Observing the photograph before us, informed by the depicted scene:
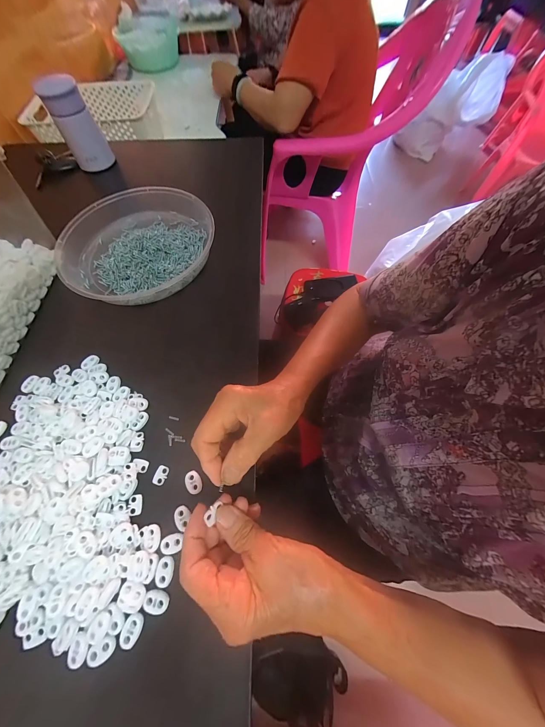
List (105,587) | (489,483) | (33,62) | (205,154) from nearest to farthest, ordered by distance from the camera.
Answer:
(489,483) < (105,587) < (205,154) < (33,62)

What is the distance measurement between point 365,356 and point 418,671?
31.8cm

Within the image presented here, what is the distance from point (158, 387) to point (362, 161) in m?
1.071

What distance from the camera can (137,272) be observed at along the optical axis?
1.231 ft

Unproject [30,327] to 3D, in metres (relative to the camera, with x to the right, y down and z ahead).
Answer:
(-0.346, -0.053, 0.354)

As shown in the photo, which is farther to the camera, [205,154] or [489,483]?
[205,154]

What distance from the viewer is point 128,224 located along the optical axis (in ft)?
1.422

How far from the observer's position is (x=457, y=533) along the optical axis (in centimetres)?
22.7

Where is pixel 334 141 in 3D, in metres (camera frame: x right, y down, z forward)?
(0.191, -0.695, 0.764)

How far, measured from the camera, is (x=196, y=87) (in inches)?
32.65

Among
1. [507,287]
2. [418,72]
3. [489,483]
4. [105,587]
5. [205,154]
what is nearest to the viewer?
[507,287]

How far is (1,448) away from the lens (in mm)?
284

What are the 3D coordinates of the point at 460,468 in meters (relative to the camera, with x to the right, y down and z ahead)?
(0.162, 0.089, 0.228)

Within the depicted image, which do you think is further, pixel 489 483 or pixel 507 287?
pixel 489 483

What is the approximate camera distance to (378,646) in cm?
18.0

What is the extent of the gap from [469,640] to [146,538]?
0.284 m

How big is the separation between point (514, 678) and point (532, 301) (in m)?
0.284

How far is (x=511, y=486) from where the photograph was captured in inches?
7.56

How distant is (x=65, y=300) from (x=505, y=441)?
1.695ft

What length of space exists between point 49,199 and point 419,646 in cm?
84.1

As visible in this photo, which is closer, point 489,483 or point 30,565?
point 489,483

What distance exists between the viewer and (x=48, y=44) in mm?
919

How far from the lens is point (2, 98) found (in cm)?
110.2
